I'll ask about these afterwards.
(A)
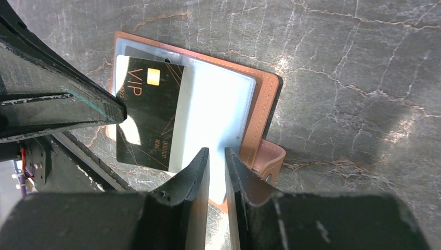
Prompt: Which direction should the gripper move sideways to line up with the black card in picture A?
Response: left

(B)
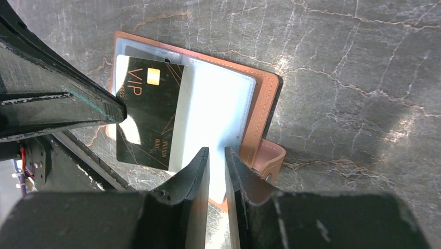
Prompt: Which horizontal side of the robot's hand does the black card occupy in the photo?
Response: left

